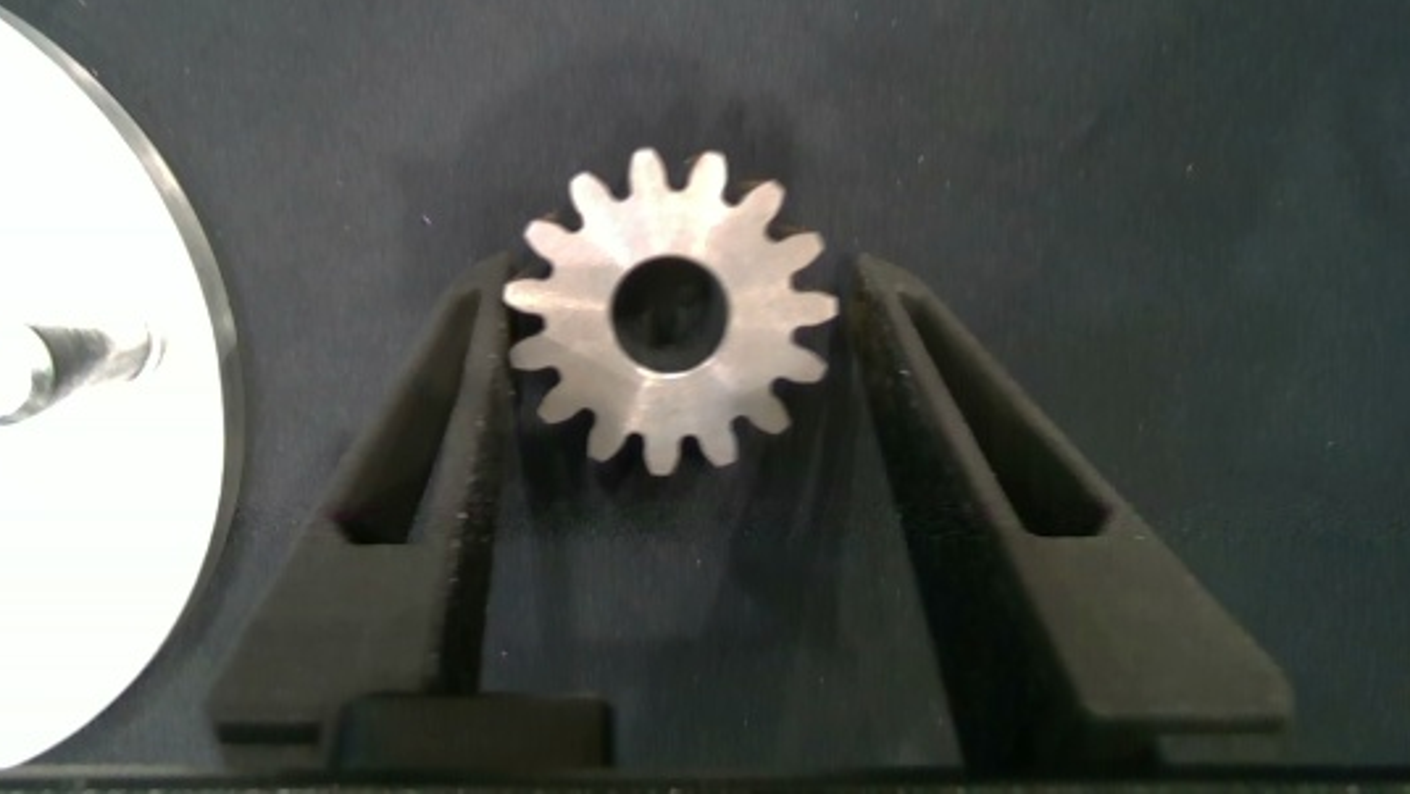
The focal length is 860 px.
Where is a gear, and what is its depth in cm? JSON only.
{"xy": [672, 306], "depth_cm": 12.9}
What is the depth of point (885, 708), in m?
0.14
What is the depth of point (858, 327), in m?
0.12
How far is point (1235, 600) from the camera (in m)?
0.14
